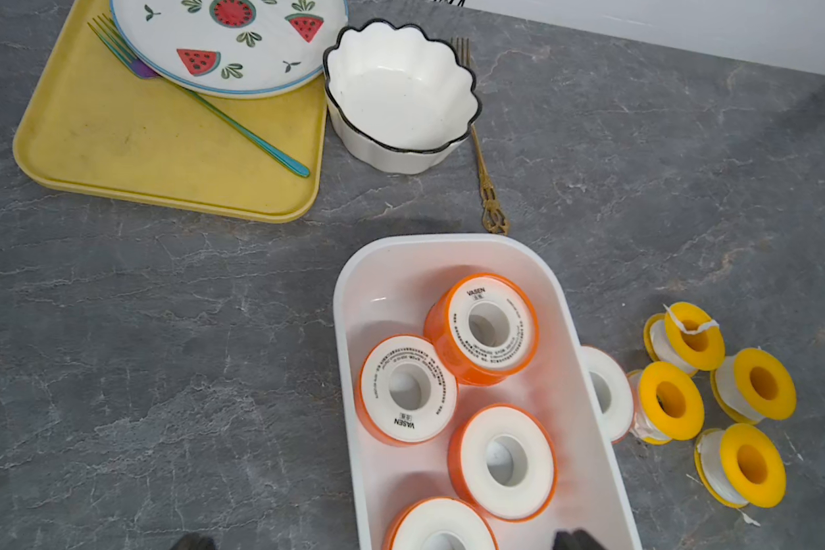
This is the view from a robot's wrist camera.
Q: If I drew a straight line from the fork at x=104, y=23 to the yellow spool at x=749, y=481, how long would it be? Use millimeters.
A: 644
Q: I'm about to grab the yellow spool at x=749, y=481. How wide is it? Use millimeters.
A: 64
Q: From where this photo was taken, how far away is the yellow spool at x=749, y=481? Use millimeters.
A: 350
